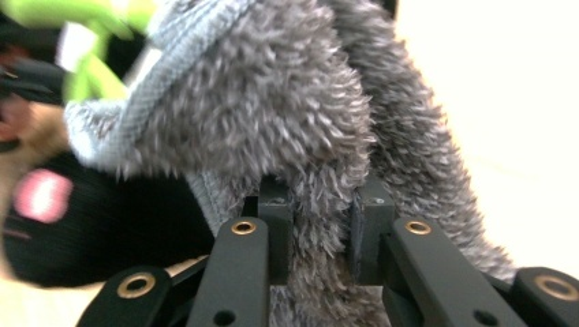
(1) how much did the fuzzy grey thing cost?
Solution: i can't tell its price from a photo.
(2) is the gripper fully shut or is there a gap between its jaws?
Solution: there's a gap between its jaws, with fluffy material in it.
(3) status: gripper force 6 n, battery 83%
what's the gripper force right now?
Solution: the gripper force is 6 n.
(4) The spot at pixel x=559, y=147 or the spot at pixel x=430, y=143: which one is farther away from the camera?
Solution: The spot at pixel x=559, y=147
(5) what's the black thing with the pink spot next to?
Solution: it's next to the fluffy grey cloth, on its left.
